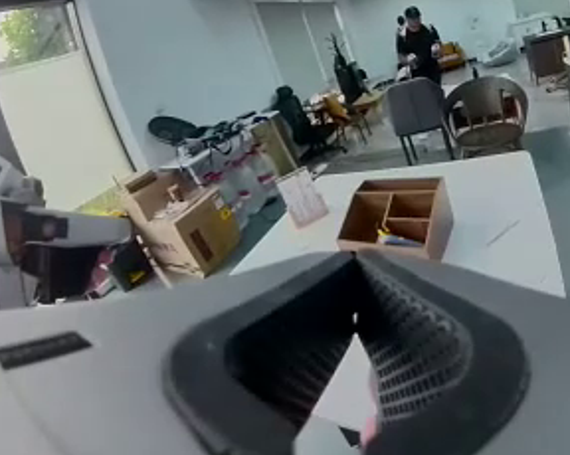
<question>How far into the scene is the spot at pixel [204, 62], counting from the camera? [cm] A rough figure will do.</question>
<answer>approx. 312 cm</answer>
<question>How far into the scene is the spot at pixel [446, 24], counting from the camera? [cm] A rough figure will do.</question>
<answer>approx. 387 cm</answer>
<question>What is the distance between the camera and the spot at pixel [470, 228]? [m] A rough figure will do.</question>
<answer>approx. 0.55 m</answer>
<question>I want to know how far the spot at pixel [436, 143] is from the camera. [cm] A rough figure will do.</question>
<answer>approx. 267 cm</answer>
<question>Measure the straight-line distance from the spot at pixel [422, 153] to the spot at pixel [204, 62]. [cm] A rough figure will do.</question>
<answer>approx. 263 cm</answer>
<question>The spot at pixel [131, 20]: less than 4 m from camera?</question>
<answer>yep</answer>
